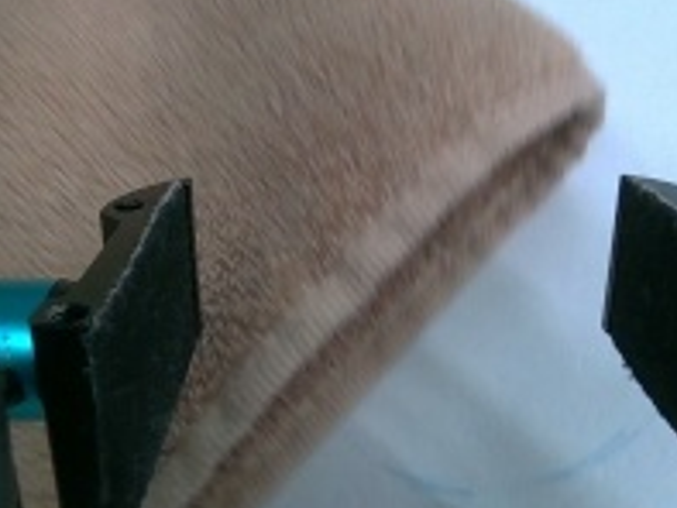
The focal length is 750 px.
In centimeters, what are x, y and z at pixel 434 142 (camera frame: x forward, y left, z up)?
(12.0, -1.5, 1.8)

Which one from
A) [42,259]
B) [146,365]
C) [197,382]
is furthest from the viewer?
[42,259]

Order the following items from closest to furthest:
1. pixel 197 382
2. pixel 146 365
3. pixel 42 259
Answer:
pixel 146 365
pixel 197 382
pixel 42 259

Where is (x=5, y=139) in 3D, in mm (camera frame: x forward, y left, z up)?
(141, 64, 22)

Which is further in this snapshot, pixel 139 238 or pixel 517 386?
pixel 517 386

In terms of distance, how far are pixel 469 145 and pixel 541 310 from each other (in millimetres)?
29

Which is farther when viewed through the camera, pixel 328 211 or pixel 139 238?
pixel 328 211

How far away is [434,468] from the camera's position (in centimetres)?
11.3

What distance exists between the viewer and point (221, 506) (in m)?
0.094

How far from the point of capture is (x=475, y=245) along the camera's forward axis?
109mm

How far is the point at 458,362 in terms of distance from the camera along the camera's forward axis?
0.118 m

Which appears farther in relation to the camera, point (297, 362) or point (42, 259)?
point (42, 259)

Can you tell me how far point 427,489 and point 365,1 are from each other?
0.092 meters

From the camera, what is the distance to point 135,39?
154 millimetres

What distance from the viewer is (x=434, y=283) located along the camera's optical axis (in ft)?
0.347

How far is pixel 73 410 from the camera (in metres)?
0.068

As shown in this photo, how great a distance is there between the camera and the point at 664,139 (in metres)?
0.131

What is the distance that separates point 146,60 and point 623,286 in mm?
103

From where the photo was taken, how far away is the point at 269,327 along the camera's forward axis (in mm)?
107

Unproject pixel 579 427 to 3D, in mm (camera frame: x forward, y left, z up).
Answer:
(114, -36, -26)

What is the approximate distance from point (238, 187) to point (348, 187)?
0.020 meters

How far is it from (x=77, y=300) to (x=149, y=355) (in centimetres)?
1.2
